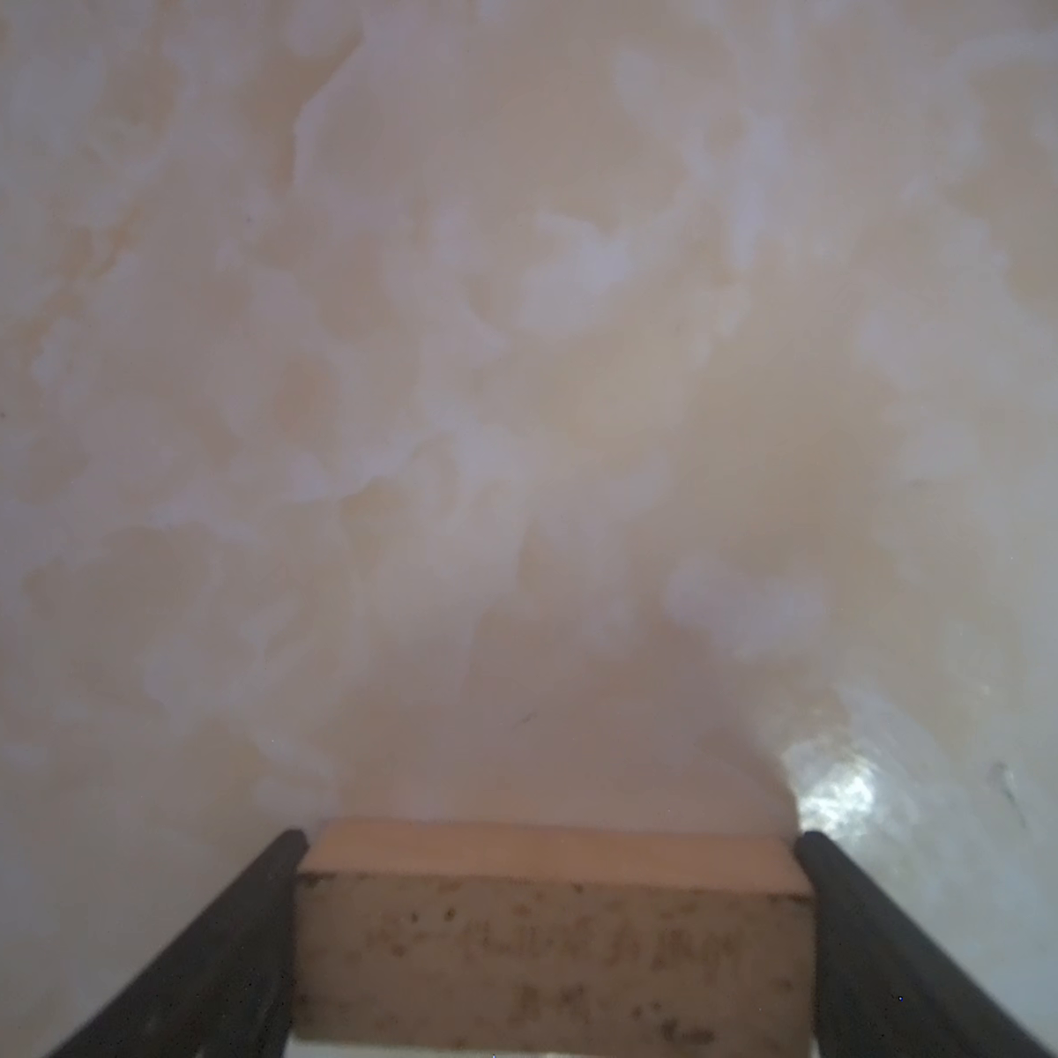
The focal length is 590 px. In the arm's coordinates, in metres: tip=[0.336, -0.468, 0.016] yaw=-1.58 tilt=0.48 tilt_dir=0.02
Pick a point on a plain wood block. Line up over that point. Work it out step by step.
Plain wood block: at (550, 934)
Spot straight below the gripper: (550, 860)
Offset right in the picture ≈ 0.000 m
Offset up in the picture ≈ -0.004 m
Picture right, in the arm's axes = (cos(yaw), sin(yaw)) = (cos(-1.58), sin(-1.58)) = (-0.009, -1.000)
Picture up, in the arm's axes = (-sin(yaw), cos(yaw)) = (1.000, -0.009)
Move = offset right × picture right + offset up × picture up = 0.000 × (-0.009, -1.000) + (-0.004) × (1.000, -0.009) = (-0.004, 0.000) m
Goal = tip + move = (0.336, -0.468) + (-0.004, 0.000) = (0.332, -0.468) m
Length of the move = √((-0.004)² + 0.000²) = 0.004 m
Lined up before the move (within 0.02 m)? 0.004 < 0.02, so yes
